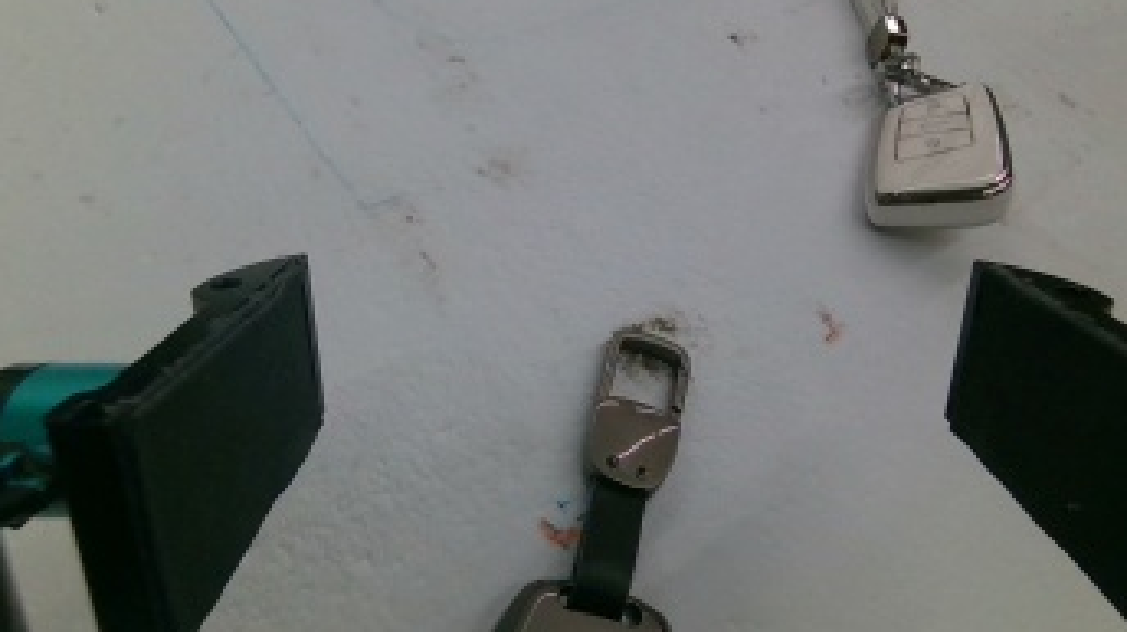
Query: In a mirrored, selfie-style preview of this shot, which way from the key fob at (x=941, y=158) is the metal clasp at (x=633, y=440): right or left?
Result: right
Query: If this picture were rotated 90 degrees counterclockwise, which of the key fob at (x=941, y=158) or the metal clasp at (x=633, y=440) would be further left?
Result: the key fob
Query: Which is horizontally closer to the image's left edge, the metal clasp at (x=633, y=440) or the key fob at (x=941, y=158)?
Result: the metal clasp
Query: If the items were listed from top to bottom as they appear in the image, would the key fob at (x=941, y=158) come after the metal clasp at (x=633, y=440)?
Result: no
